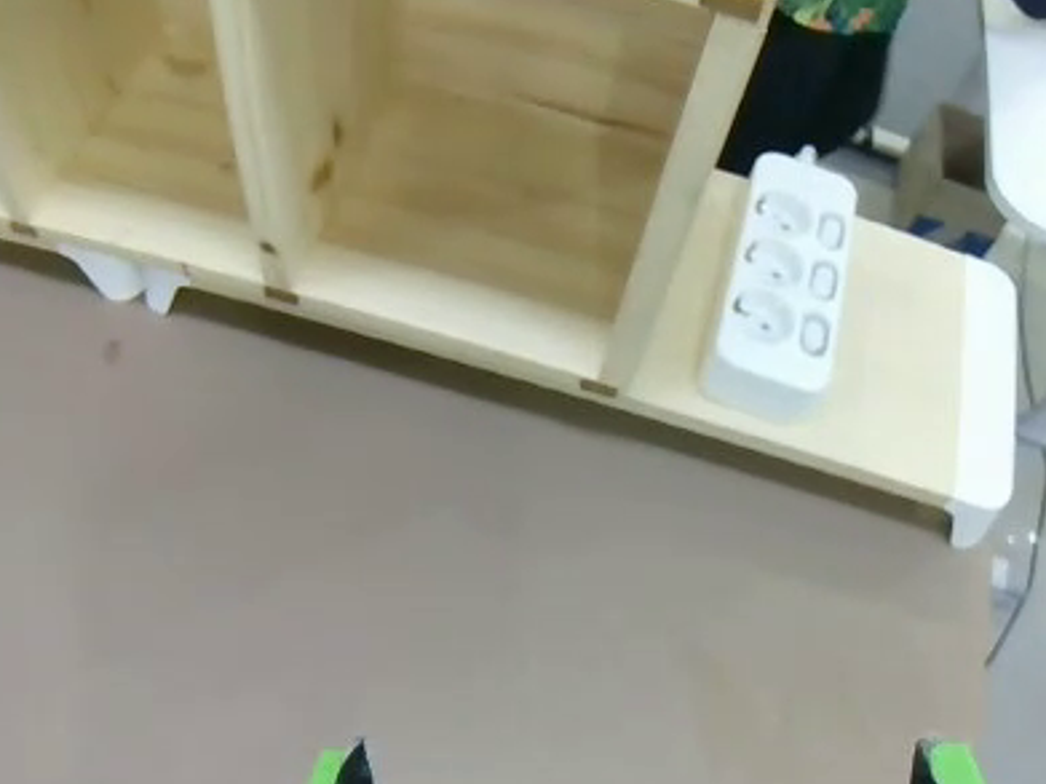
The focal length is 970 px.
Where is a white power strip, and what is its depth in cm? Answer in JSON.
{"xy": [779, 317], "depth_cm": 54.3}
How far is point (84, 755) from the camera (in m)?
0.461
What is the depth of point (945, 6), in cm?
231.5
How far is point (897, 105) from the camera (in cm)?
209.3
